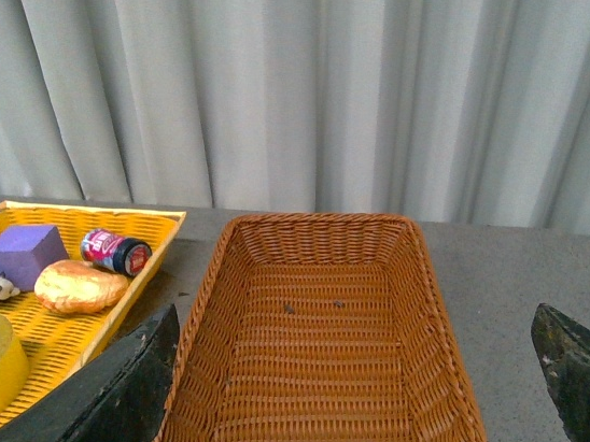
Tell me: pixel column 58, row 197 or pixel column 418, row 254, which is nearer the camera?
Pixel column 418, row 254
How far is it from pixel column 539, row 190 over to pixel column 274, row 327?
Roughly 0.450 m
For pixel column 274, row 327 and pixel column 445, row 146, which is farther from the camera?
Pixel column 445, row 146
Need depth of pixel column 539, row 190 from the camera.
Roughly 0.624 m
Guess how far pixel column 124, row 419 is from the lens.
Roughly 0.081 m
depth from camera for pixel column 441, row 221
Roughly 0.683 m
